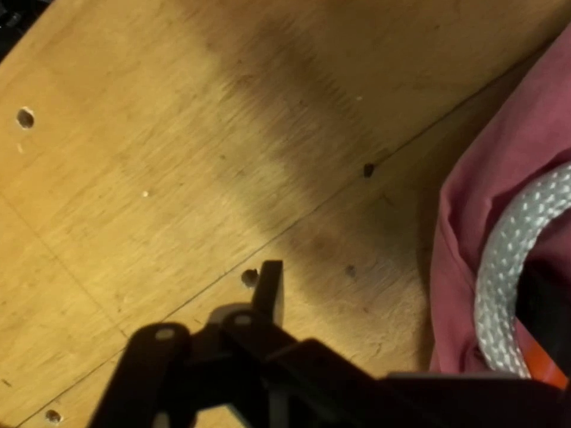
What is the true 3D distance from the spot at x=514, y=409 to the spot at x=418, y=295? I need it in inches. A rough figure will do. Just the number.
4
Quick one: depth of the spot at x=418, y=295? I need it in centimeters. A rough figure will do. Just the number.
20
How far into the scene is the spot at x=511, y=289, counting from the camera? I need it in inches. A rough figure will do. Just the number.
6
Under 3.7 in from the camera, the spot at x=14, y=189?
No
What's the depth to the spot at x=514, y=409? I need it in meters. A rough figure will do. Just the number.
0.08
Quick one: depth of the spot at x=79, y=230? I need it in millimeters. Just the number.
231
